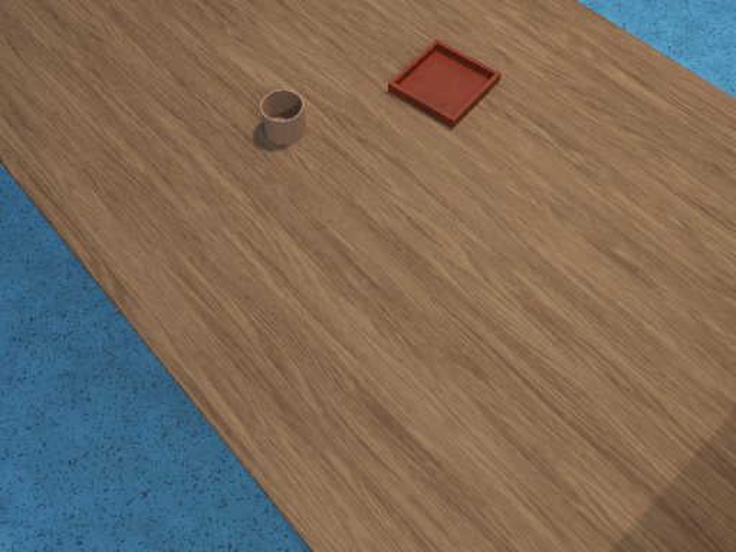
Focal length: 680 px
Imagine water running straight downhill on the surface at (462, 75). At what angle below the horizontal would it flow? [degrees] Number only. 0
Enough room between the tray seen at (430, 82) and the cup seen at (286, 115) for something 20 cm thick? no
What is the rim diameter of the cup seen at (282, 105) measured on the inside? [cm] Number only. 6
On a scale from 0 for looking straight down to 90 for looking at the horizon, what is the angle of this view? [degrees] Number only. 30
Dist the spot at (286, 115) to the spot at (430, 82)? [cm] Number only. 22
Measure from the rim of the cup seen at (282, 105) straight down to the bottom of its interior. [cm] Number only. 4
